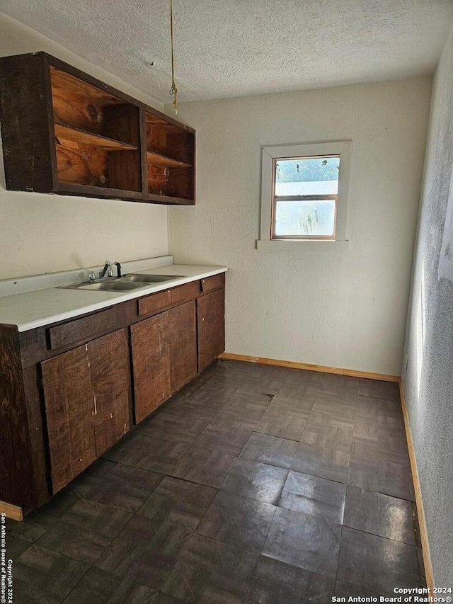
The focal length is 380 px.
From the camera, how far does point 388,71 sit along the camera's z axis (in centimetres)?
269

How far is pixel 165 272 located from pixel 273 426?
4.99 ft

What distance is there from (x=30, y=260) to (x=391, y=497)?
7.75 feet

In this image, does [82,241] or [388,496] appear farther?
[82,241]

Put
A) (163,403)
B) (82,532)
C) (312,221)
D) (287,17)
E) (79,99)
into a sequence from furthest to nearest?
(312,221) > (163,403) > (79,99) > (287,17) > (82,532)

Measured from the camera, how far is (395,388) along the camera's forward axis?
10.2ft

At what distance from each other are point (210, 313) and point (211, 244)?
713mm

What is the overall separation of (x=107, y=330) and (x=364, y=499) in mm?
1556

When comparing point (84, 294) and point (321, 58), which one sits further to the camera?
point (321, 58)

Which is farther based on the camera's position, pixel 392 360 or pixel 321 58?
pixel 392 360

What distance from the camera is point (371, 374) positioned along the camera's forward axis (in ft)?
10.8

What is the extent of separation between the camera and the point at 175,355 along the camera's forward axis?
9.09 ft

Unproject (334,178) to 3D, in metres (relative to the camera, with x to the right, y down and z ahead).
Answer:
(0.91, -1.04, 3.18)

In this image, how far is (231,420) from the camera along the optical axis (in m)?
2.57

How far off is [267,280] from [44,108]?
220cm

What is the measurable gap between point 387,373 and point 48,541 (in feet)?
8.95

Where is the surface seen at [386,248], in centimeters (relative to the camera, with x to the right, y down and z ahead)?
(130, -44, 307)

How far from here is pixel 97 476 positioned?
2.01 meters

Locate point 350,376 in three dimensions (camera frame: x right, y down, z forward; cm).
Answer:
(109, 66, 335)

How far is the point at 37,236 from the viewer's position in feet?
7.57

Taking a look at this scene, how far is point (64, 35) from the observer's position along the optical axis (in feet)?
7.33

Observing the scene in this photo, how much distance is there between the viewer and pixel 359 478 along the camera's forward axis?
2.00 metres

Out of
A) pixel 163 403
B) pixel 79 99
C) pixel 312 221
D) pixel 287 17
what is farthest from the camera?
pixel 312 221
